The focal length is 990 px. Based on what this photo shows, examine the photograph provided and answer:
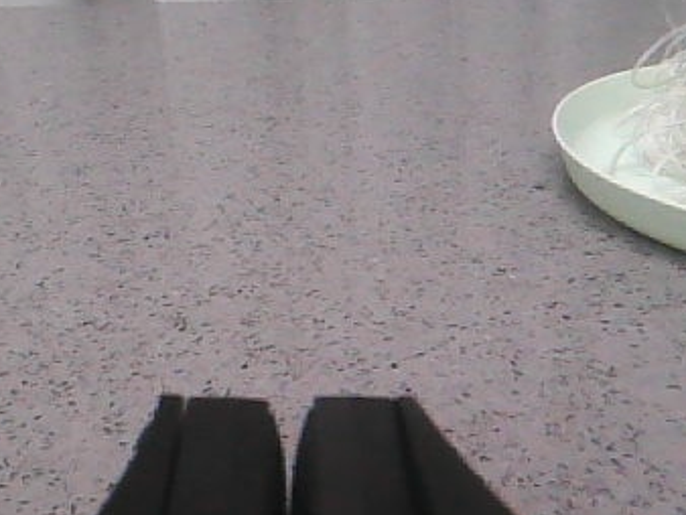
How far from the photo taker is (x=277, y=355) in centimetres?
27.6

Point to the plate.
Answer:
[618, 169]

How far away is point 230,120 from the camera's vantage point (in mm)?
455

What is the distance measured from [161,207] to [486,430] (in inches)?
6.73

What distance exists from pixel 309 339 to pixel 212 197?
0.111 metres

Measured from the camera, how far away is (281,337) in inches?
11.22

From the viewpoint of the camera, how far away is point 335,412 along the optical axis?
111 millimetres

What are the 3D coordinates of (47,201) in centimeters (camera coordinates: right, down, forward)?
(-11.3, -2.1, 37.5)

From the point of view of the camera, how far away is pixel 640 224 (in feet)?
1.091

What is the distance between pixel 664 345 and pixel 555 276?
0.046 m

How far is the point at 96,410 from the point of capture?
25.4 centimetres

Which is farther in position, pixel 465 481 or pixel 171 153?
pixel 171 153

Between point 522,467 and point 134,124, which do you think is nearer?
point 522,467

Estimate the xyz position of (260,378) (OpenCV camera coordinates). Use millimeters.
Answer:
(-22, 32, 266)

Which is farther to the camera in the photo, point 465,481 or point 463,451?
point 463,451

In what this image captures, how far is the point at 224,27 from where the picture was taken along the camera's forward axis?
2.016 ft

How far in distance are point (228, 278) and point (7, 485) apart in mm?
108

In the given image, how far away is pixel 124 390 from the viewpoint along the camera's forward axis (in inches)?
10.32
